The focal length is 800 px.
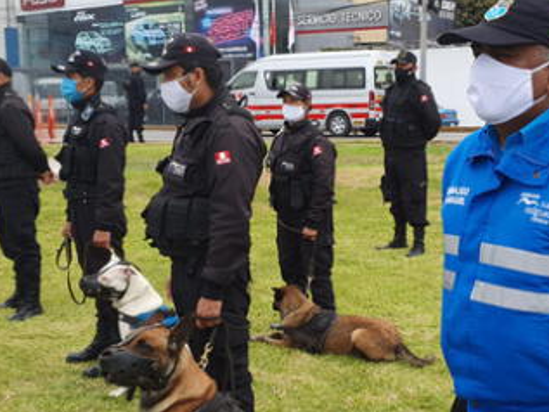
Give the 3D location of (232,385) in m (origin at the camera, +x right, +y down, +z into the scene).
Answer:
(-0.19, 0.82, 3.64)

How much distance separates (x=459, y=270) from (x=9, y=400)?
359 cm

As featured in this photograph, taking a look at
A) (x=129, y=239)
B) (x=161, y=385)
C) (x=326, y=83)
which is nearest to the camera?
(x=161, y=385)

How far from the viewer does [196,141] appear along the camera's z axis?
3557mm

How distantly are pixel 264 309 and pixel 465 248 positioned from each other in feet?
16.0

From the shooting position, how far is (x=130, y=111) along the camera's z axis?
19.8m

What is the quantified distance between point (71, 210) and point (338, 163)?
10.1 m

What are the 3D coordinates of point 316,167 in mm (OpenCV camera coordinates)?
(325, -301, 6186)

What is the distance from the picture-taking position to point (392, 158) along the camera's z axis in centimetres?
875

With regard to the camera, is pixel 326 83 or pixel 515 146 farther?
pixel 326 83

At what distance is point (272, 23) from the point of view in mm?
38979

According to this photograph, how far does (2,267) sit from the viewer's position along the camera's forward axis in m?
8.54

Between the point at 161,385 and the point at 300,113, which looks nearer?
the point at 161,385

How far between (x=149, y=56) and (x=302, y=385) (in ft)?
129

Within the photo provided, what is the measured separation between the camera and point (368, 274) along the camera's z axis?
312 inches

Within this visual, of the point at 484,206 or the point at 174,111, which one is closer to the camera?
the point at 484,206

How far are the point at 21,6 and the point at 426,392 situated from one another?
49.5m

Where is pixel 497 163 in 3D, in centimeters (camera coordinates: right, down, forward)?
(58, -11, 204)

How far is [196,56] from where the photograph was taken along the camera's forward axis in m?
3.59

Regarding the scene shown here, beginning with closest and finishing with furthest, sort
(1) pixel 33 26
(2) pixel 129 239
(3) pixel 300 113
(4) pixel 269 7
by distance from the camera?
(3) pixel 300 113
(2) pixel 129 239
(4) pixel 269 7
(1) pixel 33 26

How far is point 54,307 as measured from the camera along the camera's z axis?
7021 mm

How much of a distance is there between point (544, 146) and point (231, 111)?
1.90 metres

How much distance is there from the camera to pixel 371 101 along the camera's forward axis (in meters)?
24.7
